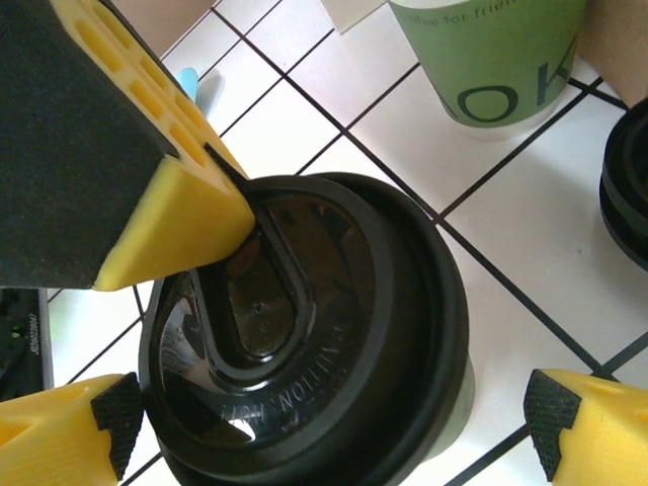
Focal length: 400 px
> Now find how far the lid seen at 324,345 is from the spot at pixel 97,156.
5.5 cm
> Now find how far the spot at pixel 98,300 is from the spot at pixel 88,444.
29.2 cm
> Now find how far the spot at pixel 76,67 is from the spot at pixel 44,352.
35.6 cm
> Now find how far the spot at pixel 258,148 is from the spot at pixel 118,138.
24.9 cm
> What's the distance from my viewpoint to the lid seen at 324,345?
8.1 cm
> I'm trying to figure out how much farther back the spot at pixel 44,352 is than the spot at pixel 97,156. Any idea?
26.4 cm
